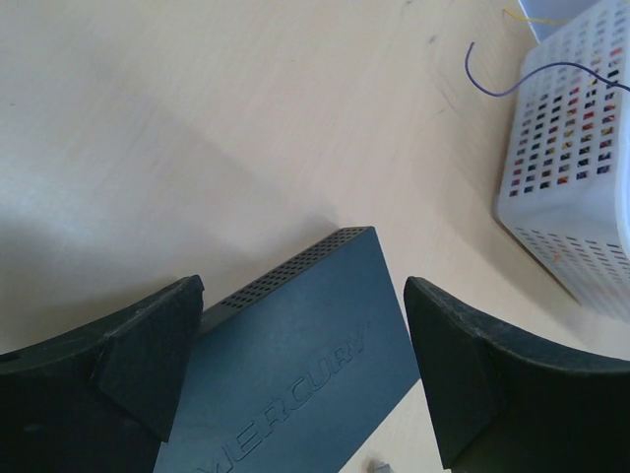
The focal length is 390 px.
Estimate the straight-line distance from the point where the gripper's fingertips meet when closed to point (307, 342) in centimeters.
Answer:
4.0

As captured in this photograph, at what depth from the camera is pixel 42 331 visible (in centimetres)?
13.4

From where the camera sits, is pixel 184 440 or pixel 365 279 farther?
pixel 365 279

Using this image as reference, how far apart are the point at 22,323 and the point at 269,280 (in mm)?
93

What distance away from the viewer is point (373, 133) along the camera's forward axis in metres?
0.24

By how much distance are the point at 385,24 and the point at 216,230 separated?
185 mm

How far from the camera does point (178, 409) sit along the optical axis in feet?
0.45

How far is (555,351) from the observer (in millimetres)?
76

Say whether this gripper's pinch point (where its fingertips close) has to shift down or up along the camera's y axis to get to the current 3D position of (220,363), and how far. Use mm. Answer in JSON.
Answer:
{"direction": "down", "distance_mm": 31}

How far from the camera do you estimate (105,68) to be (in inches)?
5.86

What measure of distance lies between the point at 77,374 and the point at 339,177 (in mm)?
174

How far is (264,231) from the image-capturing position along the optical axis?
0.19m

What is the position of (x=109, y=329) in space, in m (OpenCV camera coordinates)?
(-0.051, 0.021, 0.094)

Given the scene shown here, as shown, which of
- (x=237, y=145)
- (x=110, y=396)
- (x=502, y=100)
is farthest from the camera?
(x=502, y=100)

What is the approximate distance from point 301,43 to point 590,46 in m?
0.25

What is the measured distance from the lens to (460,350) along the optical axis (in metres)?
0.10

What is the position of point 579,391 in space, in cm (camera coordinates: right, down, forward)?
(3.6, 2.0, 5.2)

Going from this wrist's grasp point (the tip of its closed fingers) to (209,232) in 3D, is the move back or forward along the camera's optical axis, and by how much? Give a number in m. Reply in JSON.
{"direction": "forward", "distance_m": 0.025}

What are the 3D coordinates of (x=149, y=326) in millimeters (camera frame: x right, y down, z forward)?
(-47, 23, 106)

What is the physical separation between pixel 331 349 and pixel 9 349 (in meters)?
0.12

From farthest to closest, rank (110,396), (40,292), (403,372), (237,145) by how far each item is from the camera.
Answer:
(403,372)
(237,145)
(40,292)
(110,396)

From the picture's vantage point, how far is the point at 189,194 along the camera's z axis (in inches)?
6.63

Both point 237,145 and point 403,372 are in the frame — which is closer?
point 237,145

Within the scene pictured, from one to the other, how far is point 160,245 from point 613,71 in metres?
0.33

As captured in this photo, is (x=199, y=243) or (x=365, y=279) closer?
(x=199, y=243)

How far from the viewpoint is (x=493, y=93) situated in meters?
0.35

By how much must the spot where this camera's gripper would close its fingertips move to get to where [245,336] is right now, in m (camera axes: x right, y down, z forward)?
(-0.023, 0.022, 0.006)
